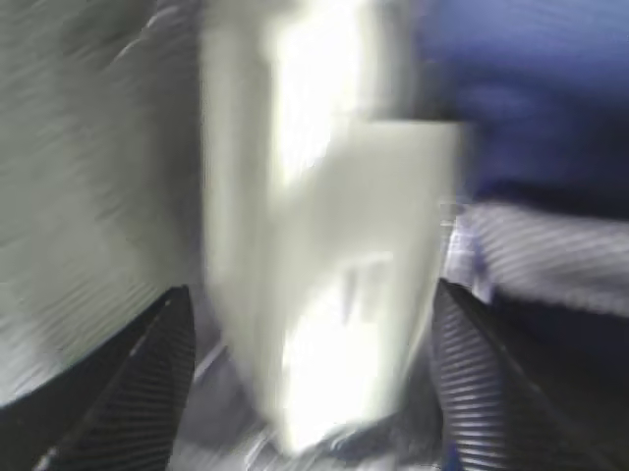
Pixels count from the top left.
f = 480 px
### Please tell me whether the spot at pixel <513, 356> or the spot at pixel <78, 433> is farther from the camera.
the spot at pixel <513, 356>

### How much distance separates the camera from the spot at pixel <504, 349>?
8.7 cm

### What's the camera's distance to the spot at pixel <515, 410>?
7.3 cm

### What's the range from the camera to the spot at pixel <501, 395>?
7.8 cm

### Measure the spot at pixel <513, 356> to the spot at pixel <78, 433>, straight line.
6.9 cm

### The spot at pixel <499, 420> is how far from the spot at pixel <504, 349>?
1.3 cm

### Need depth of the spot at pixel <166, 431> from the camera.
9.6 cm

